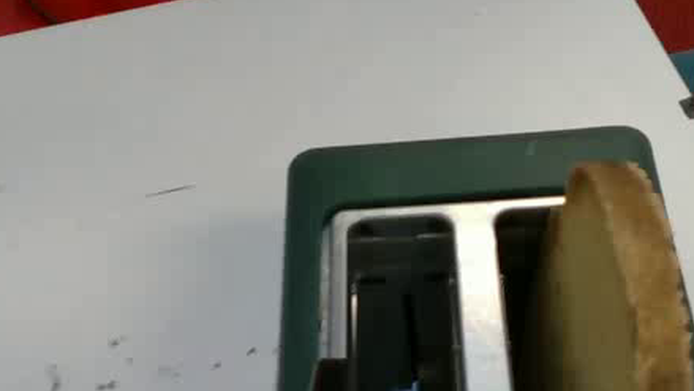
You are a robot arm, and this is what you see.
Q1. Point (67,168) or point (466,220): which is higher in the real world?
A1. point (466,220)

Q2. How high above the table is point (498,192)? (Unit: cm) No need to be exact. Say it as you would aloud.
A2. sixteen centimetres

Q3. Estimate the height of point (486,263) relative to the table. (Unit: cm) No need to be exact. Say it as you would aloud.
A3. sixteen centimetres

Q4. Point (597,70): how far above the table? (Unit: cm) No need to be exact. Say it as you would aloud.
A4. zero centimetres

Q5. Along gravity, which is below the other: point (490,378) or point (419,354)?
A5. point (419,354)

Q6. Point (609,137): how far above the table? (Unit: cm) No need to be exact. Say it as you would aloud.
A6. sixteen centimetres

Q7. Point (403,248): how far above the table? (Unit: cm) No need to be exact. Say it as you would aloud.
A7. fifteen centimetres

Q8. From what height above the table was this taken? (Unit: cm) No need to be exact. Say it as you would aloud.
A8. forty-one centimetres

